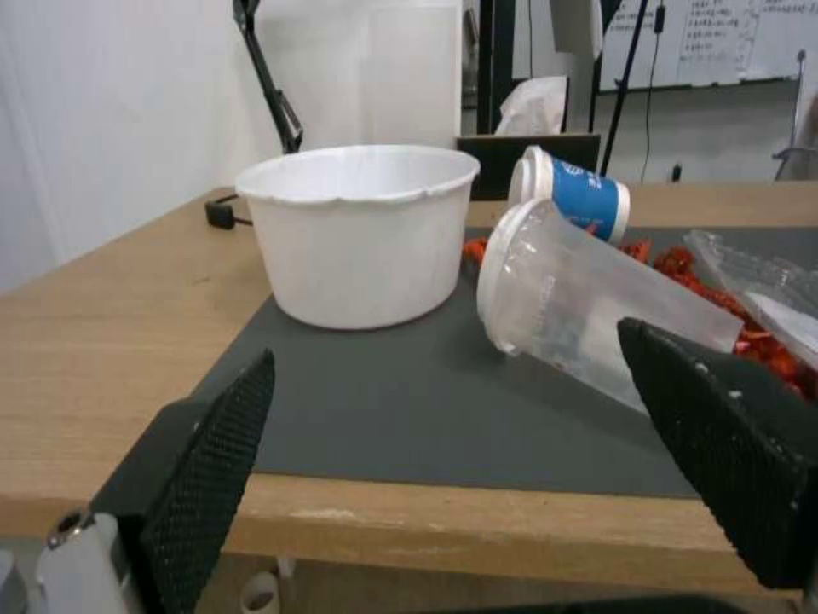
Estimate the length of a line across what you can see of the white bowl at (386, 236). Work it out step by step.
Actual size ≈ 17.7 cm
Endpoints: (257, 240), (462, 234)
Apparent size = sqrt((462 - 257)^2 + (240 - 234)^2) = 205 px
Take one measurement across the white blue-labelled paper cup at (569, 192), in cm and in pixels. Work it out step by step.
Actual size ≈ 13.2 cm
Endpoints: (513, 173), (629, 214)
Apparent size = sqrt((629 - 513)^2 + (214 - 173)^2) = 123 px
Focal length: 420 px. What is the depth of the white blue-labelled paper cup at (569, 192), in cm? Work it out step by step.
Distance from the camera = focal length * actual size / apparent size = 420 * 13.2 / 123 = 45.1 cm
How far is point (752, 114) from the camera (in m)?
2.413
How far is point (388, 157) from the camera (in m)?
0.497
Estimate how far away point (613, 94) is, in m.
2.349
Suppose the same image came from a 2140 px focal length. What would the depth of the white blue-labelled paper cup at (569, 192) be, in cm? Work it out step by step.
Distance from the camera = focal length * actual size / apparent size = 2140 * 13.2 / 123 = 229.7 cm
